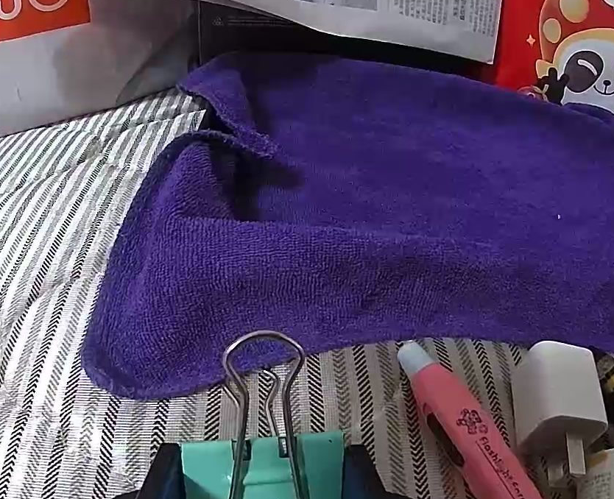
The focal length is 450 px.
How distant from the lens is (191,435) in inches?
4.71

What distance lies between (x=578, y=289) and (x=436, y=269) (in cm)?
5.7

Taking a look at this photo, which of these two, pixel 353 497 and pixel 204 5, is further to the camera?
pixel 204 5

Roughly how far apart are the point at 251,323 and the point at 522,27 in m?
0.310

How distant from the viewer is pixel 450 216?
0.211 meters

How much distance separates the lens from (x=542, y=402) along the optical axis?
11.6 cm

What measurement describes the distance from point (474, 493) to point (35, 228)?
21.3 cm

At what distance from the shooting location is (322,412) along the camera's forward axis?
0.427ft

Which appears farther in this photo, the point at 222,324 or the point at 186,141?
the point at 186,141

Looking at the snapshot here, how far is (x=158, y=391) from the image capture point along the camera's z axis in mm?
127

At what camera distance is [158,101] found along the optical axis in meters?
0.308

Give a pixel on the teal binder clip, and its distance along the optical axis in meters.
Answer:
(262, 483), 0.100 meters

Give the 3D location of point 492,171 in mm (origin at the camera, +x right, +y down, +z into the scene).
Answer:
(113, -52, 259)

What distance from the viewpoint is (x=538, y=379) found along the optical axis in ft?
0.403

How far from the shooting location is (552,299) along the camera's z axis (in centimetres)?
14.4

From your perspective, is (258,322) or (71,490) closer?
(71,490)

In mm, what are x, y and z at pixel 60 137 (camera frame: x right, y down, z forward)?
(-159, -82, 264)

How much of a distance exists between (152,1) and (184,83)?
0.224ft
